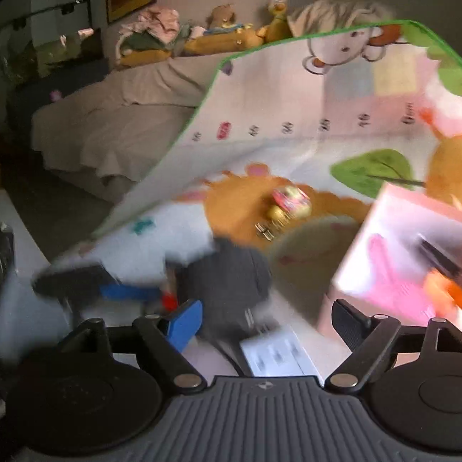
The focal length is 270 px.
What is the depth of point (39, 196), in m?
1.46
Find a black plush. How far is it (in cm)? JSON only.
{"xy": [231, 279], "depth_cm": 21.2}
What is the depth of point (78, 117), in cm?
144.1
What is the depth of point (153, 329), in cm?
8.1
